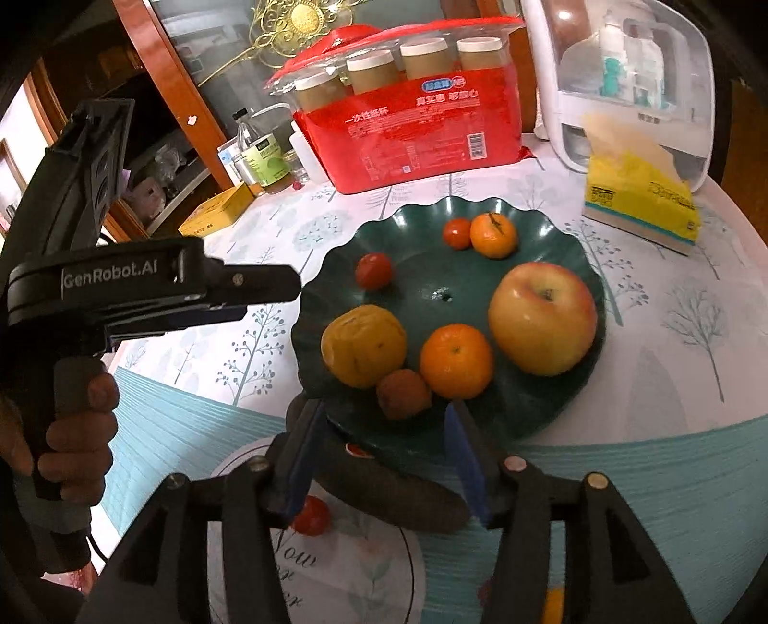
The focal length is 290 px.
[request] Would a hand coming straight in from the left edge of the frame pass the red tomato at 373,270's horizontal position before reaching the apple's?
[reply] yes
[request] If the photo were cut along a vertical line running between the apple and the brown wrinkled fruit at 403,393, which piece would hold the apple, the right or left one?
[reply] right
[request] After swapping the positions of the mandarin at 456,360 and the cherry tomato at 311,515 in an editor, which side of the mandarin at 456,360 is the cherry tomato at 311,515 on, right or left?
[reply] right
[request] Would a line sliding down from the top of the photo reach the cherry tomato at 311,515 before the brown wrinkled fruit at 403,393?
[reply] no
[request] Pulling a string tight with the cherry tomato at 311,515 as the anchor and the mandarin at 456,360 as the far end, which way does it stretch in the image, left or right?
[reply] right
[request] In a NumPy image array indexed as img[row, col] with row 0 at the top, is the row index of the cherry tomato at 311,515 smaller than that of the brown wrinkled fruit at 403,393?
[reply] no
